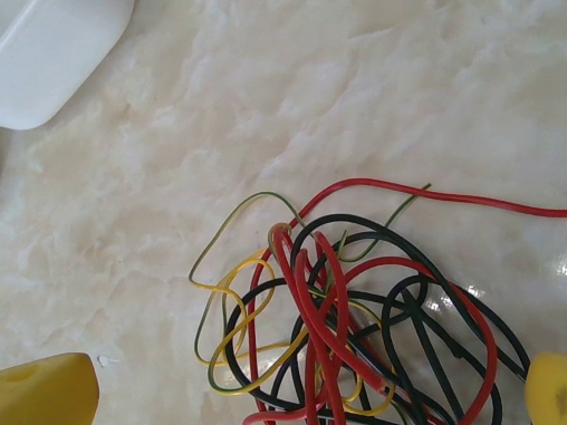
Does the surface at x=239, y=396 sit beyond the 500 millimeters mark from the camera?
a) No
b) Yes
a)
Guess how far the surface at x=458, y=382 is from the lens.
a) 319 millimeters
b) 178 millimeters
b)
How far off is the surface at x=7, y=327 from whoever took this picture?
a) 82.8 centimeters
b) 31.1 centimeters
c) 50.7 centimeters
b)
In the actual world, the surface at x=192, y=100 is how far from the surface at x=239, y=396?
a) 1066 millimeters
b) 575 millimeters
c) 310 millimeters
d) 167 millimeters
d)
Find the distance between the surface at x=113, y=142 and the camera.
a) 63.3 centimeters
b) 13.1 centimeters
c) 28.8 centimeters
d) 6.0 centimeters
c)
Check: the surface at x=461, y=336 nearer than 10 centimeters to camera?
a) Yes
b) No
b)
